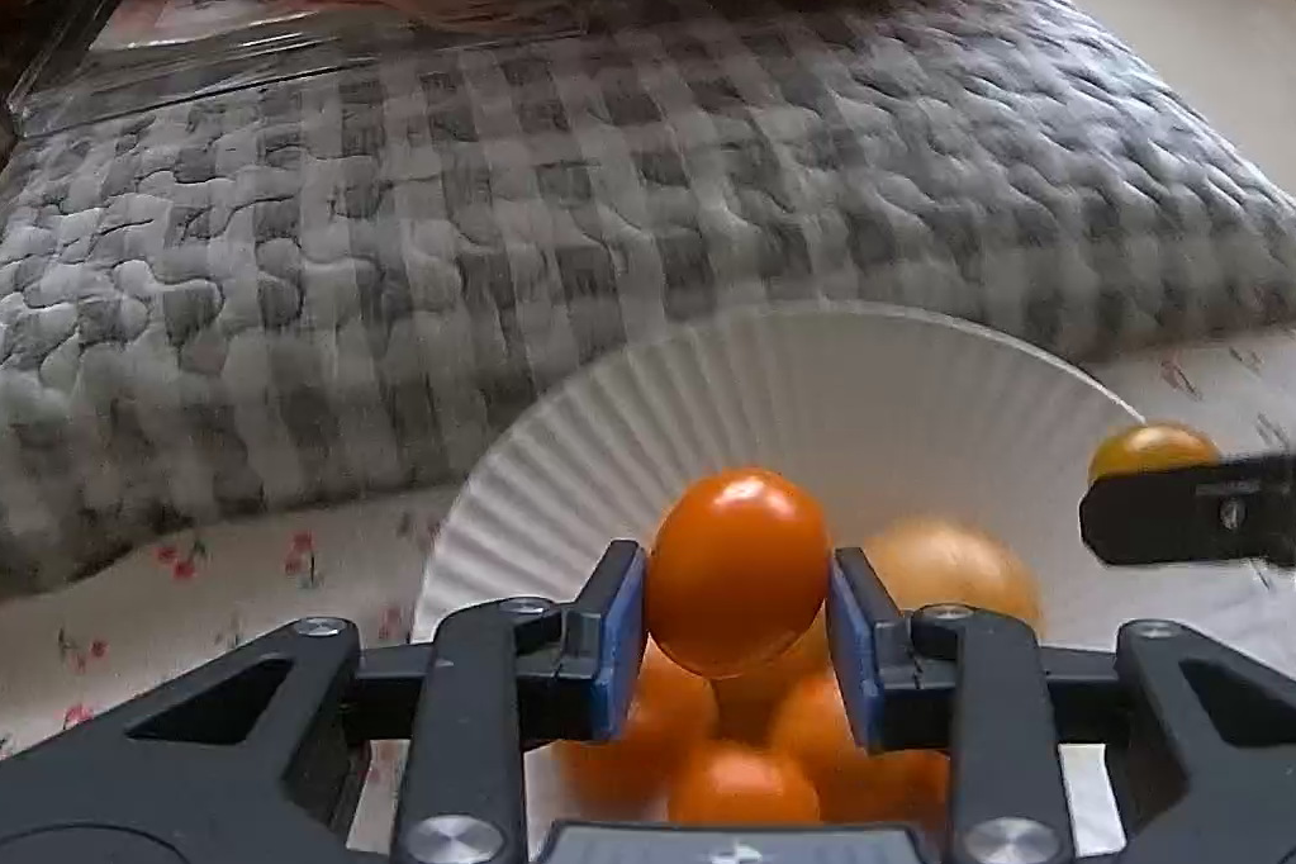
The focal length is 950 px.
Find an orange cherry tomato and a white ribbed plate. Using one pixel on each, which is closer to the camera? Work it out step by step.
Orange cherry tomato: pixel (737, 560), depth ≈ 14.2 cm
White ribbed plate: pixel (892, 412), depth ≈ 27.2 cm
Compare the depths: 14.2 < 27.2
Closer to the camera: orange cherry tomato
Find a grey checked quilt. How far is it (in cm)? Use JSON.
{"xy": [302, 292], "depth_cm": 25.4}
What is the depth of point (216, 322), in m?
0.24
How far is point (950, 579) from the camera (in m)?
0.21
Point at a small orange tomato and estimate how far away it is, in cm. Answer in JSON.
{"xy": [625, 772], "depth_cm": 18.4}
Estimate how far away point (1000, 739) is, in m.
0.07
